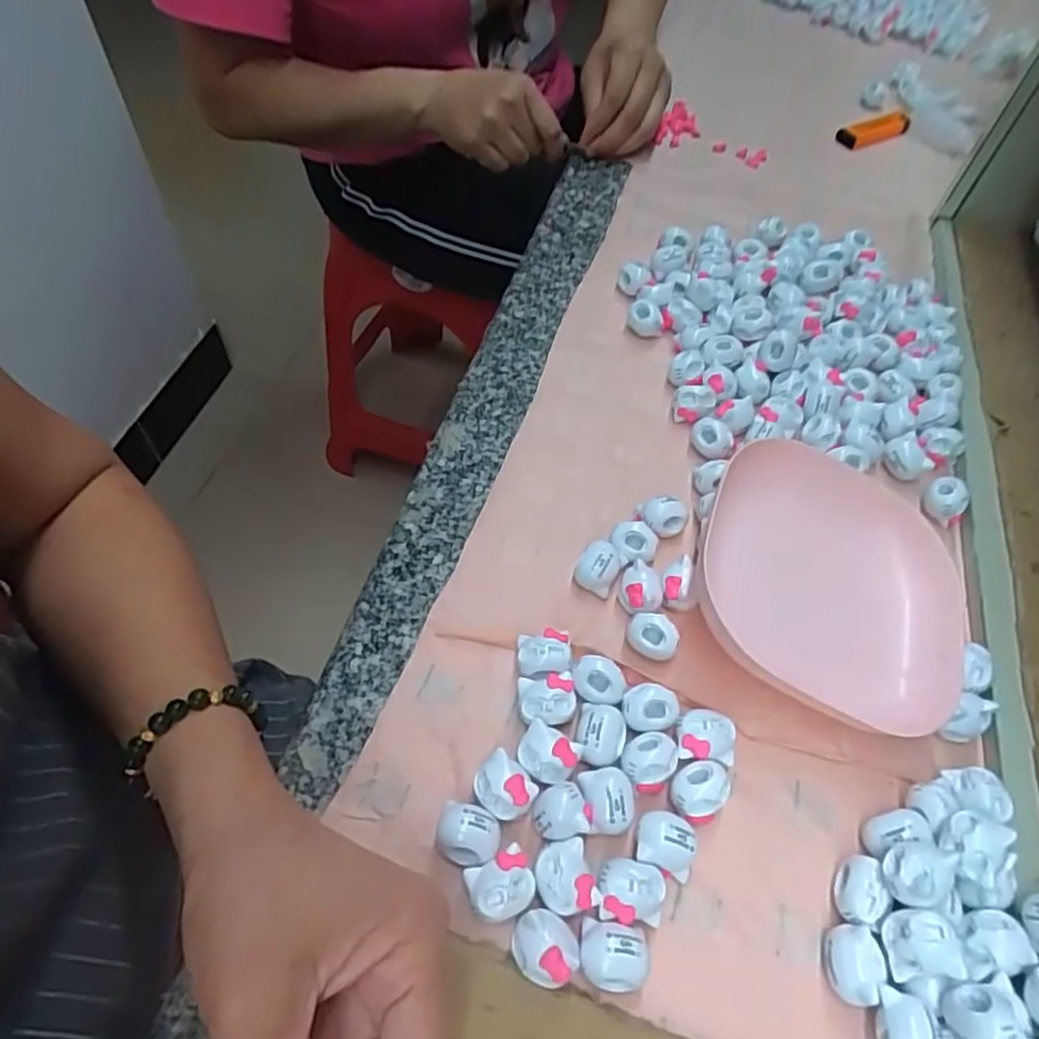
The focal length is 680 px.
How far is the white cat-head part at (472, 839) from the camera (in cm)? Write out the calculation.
Edge pixels: (468, 803), (468, 867)
Actual size ≈ 2.6 cm
Size in pixels = 867 - 803 = 64 px
Distance = focal length * actual size / size in pixels = 680 * 2.6 / 64 = 27.6 cm
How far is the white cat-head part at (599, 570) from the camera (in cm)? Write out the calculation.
Edge pixels: (611, 543), (585, 591)
Actual size ≈ 2.8 cm
Size in pixels = sqrt((611 - 585)^2 + (591 - 543)^2) = 55 px
Distance = focal length * actual size / size in pixels = 680 * 2.8 / 55 = 34.6 cm
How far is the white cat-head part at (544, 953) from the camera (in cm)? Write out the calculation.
Edge pixels: (545, 908), (545, 988)
Actual size ≈ 2.9 cm
Size in pixels = 988 - 908 = 80 px
Distance = focal length * actual size / size in pixels = 680 * 2.9 / 80 = 24.6 cm
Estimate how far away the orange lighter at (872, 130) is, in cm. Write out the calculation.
Edge pixels: (837, 142), (909, 118)
Actual size ≈ 7.2 cm
Size in pixels = sqrt((909 - 837)^2 + (142 - 118)^2) = 76 px
Distance = focal length * actual size / size in pixels = 680 * 7.2 / 76 = 64.4 cm
